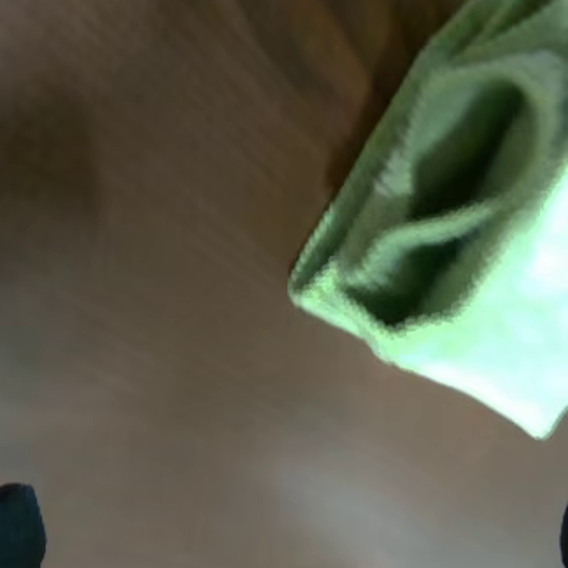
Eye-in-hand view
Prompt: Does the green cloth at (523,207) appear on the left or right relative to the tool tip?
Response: Right.

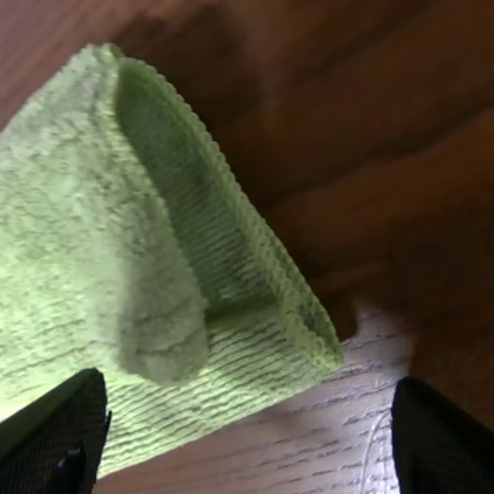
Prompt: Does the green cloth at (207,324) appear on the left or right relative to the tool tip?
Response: Left.

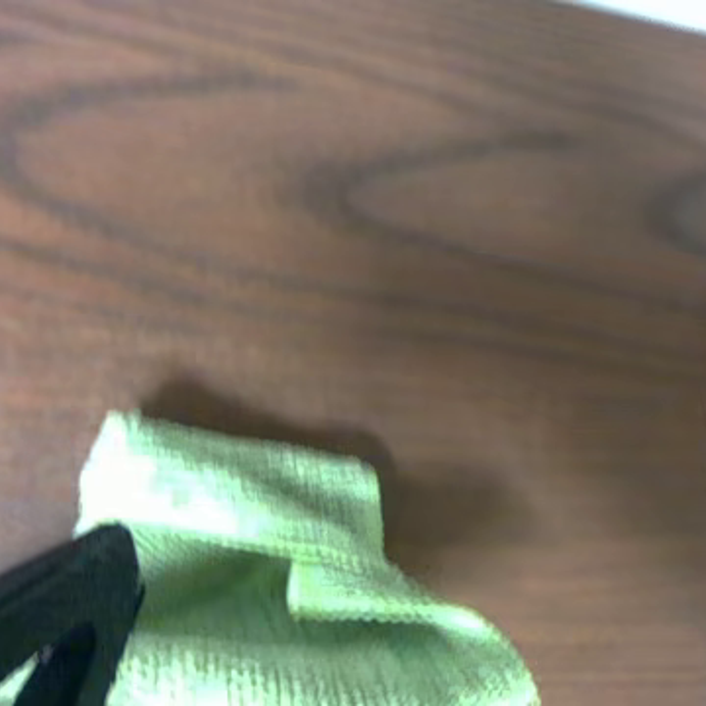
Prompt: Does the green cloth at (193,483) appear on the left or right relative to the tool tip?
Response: Left.

